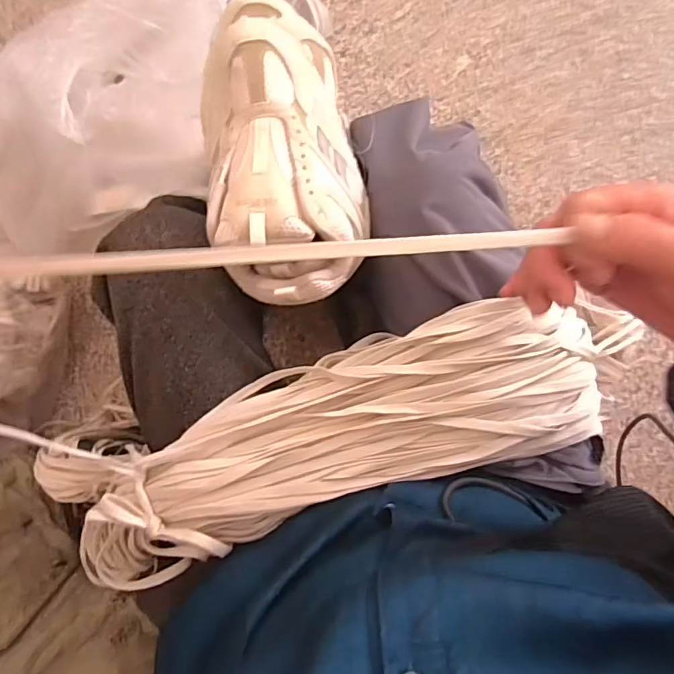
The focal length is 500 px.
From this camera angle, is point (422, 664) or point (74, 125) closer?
point (422, 664)

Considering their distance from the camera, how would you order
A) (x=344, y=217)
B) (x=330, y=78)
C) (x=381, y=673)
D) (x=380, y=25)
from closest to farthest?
(x=381, y=673) → (x=344, y=217) → (x=330, y=78) → (x=380, y=25)

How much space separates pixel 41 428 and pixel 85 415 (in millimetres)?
70

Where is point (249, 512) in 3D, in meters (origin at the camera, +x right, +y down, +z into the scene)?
(-0.065, 0.130, 0.370)

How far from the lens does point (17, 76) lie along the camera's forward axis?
1.550ft

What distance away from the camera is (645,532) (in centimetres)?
34.0

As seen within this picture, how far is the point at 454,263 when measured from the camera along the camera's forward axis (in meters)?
0.376

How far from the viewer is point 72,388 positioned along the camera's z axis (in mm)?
847

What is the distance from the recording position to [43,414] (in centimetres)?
83.6

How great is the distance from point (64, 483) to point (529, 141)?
2.885 ft

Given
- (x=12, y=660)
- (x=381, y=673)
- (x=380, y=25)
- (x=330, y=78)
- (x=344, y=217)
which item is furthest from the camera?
(x=380, y=25)

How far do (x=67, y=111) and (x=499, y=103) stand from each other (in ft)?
2.233

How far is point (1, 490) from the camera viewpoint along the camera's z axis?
657mm

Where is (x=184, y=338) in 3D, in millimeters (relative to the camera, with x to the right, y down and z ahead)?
(-120, 1, 395)

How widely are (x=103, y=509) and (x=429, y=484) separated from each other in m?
0.235

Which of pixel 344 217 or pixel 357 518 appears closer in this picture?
pixel 357 518

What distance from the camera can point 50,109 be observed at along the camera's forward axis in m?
0.490

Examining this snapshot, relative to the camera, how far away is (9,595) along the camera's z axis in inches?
23.76

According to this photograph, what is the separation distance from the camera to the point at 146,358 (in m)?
0.401

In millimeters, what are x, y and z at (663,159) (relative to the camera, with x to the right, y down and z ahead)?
(550, -299, 844)

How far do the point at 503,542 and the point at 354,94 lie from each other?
2.556 ft

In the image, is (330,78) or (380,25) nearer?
(330,78)

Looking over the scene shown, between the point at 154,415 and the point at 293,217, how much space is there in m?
0.201
